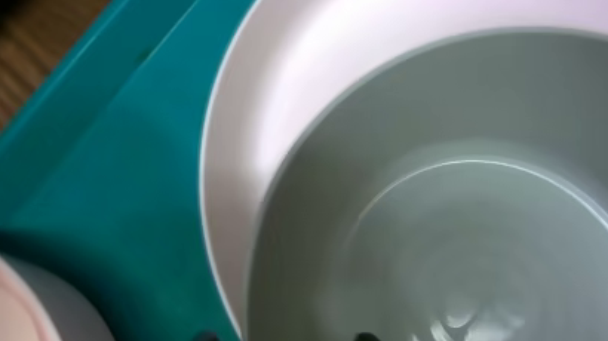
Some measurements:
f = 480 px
Input: Report the depth value at pixel (x=0, y=248). A rough figure will do.
Output: The estimated depth of pixel (x=0, y=248) from the camera is 17 cm.
Input: How far away from the viewer does pixel (x=200, y=106) sit? A rough figure will do.
Output: Pixel (x=200, y=106) lies at roughly 17 cm from the camera.
Input: What's the camera's distance to pixel (x=160, y=3)? A rough figure will do.
Output: By my estimate, pixel (x=160, y=3) is 17 cm from the camera.
Input: Please tell me the depth of pixel (x=132, y=307) as seen from the camera. A rough figure will do.
Output: The depth of pixel (x=132, y=307) is 16 cm.
